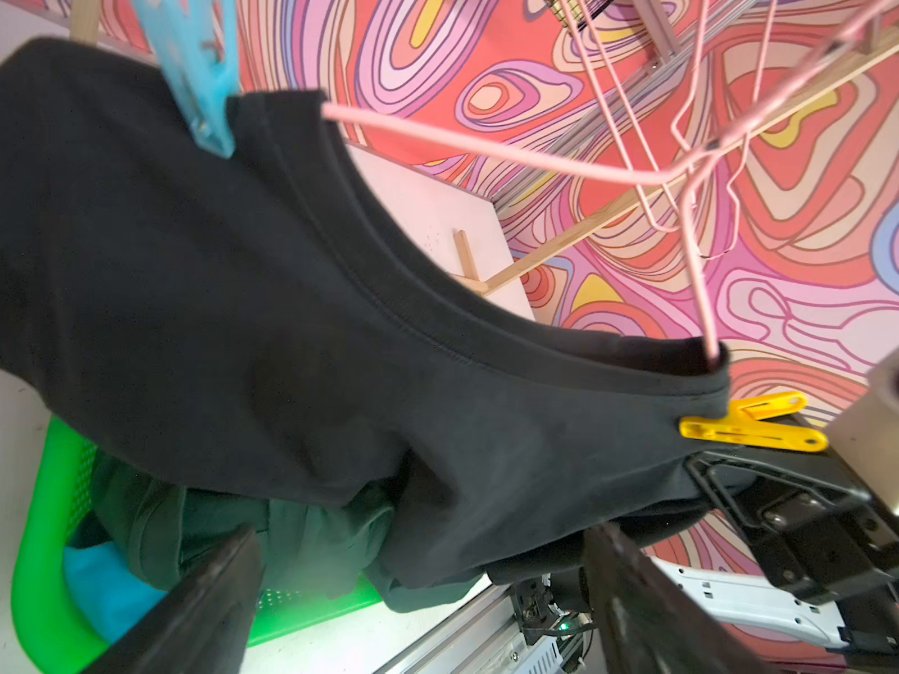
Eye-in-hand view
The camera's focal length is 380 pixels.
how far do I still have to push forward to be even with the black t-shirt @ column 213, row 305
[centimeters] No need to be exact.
Approximately 7 centimeters

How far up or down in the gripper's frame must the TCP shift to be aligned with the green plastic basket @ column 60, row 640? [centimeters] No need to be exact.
Down 14 centimeters

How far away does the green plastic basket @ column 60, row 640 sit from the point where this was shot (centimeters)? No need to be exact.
Approximately 20 centimeters

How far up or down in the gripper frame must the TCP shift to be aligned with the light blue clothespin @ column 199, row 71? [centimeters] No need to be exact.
Up 10 centimeters

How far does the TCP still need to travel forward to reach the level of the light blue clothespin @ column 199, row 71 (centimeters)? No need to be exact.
Approximately 7 centimeters

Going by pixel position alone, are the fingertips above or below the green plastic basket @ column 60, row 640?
Above

